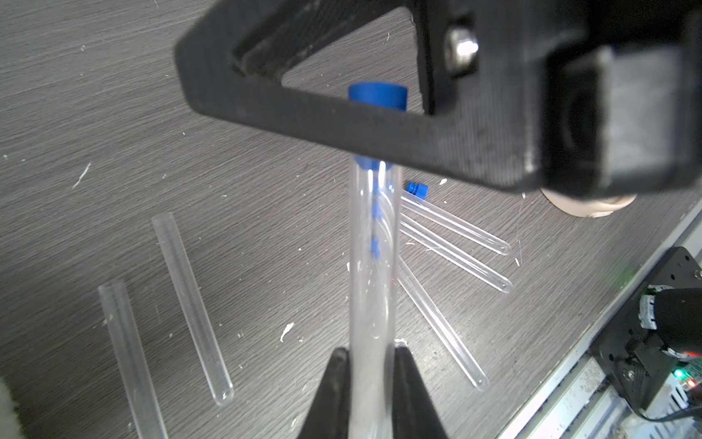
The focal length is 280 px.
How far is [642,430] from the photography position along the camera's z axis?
27.3 cm

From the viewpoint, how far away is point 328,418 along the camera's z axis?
0.066 m

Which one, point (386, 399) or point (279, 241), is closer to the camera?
point (386, 399)

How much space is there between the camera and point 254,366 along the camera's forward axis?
23.4 centimetres

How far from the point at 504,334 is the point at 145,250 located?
33.9 cm

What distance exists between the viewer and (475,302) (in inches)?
11.01

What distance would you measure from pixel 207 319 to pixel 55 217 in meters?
0.145

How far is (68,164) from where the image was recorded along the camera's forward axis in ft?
0.810

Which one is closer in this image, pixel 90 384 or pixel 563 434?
pixel 90 384

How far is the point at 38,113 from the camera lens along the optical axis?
0.830ft

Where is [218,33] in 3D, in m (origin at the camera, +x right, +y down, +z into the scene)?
(-0.029, -0.039, 0.061)

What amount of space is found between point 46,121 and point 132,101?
6.7 cm

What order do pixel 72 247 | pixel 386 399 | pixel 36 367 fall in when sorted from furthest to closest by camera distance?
pixel 72 247 > pixel 36 367 > pixel 386 399

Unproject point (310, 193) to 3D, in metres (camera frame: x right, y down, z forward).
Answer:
(-0.040, -0.025, 0.277)

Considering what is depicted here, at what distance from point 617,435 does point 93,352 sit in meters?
0.468

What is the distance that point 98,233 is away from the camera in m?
0.238

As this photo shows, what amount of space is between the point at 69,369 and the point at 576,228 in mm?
498

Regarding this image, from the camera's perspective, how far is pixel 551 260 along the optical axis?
12.12 inches

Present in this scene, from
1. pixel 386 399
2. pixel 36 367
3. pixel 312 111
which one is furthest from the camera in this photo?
pixel 36 367

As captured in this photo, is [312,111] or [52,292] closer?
[312,111]

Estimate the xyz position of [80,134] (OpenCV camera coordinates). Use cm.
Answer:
(-24.0, -7.1, 25.5)

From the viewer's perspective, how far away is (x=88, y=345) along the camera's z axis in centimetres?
21.9

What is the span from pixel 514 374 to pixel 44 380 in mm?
381
